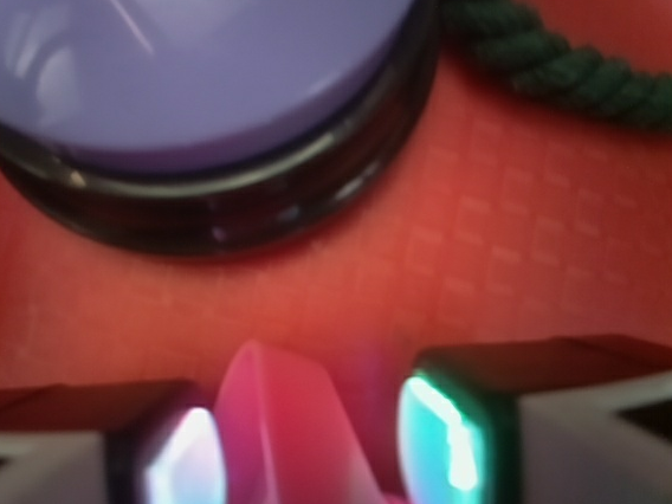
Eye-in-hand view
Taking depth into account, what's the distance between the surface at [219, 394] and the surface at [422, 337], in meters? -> approx. 0.039 meters
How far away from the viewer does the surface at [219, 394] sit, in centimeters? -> approx. 6.7 centimeters
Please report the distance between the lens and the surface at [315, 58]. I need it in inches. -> approx. 1.7 inches
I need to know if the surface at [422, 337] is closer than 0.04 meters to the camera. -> no
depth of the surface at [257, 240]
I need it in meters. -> approx. 0.064 meters
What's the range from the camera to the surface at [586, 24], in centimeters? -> approx. 9.0 centimeters
